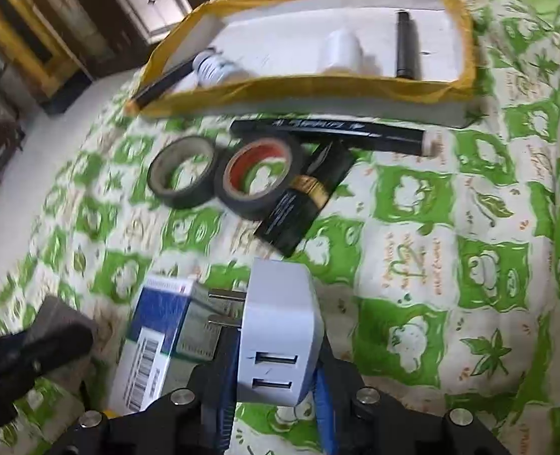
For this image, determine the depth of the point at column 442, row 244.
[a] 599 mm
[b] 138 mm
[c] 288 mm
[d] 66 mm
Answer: [b] 138 mm
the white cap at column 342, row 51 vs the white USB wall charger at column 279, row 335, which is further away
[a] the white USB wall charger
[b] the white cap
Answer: [b] the white cap
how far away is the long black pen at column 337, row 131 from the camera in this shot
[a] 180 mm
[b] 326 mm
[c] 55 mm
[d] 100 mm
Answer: [a] 180 mm
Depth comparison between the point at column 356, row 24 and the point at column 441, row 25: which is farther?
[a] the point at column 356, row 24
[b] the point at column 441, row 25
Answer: [a] the point at column 356, row 24
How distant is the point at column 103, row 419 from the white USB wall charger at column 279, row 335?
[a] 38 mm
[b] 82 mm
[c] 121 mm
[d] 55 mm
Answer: [d] 55 mm
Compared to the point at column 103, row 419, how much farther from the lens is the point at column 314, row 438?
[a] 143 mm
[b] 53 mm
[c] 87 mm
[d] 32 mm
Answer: [b] 53 mm
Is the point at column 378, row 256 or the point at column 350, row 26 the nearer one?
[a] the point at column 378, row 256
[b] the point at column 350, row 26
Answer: [a] the point at column 378, row 256
